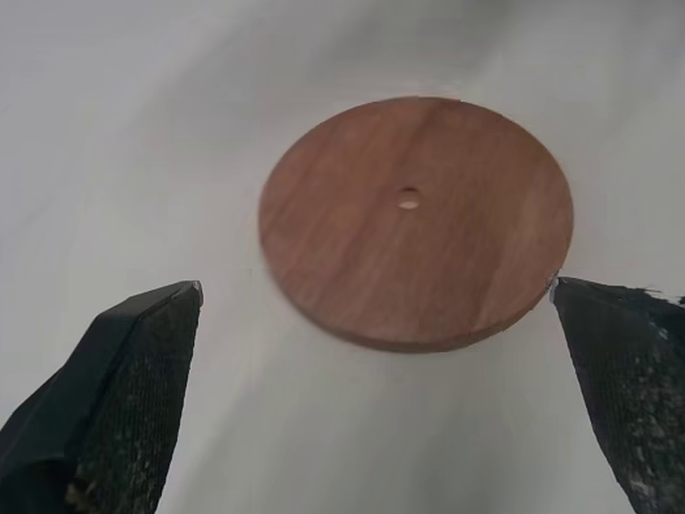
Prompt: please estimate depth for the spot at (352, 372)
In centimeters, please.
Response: 19.8

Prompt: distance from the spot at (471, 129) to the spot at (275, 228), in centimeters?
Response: 10.2

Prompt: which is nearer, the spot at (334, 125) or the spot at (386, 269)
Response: spot at (386, 269)

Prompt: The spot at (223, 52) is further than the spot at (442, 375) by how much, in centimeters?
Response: 14.7

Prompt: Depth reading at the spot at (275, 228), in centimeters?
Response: 22.4

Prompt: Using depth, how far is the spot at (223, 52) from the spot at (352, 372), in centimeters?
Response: 24.5

